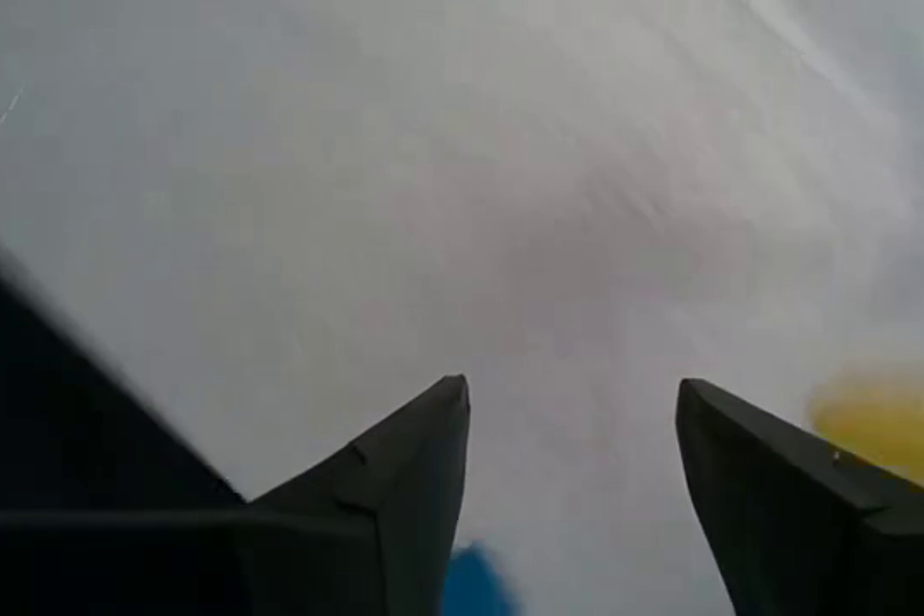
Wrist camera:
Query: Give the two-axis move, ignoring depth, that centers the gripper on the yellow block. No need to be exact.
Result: Move 129 mm to the right and 57 mm down.
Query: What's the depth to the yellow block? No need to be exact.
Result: Somewhere near 203 mm.
